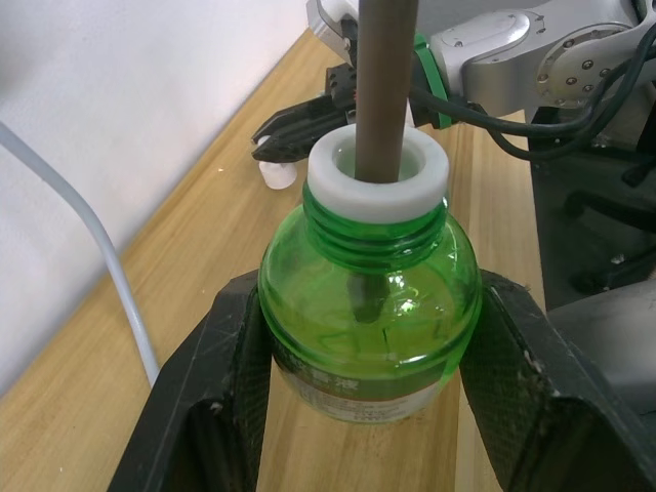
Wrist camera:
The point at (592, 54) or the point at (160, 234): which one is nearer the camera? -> That's the point at (592, 54).
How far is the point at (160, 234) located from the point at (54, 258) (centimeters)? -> About 8.9 cm apart.
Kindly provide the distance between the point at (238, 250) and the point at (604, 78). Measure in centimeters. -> roughly 25.8 cm
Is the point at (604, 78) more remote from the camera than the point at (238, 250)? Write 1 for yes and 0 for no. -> 0
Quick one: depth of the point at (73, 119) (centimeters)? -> Close to 22.5 cm.
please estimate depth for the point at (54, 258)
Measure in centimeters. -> That's 23.4 cm.
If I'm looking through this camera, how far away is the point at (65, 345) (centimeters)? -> The depth is 24.9 cm.
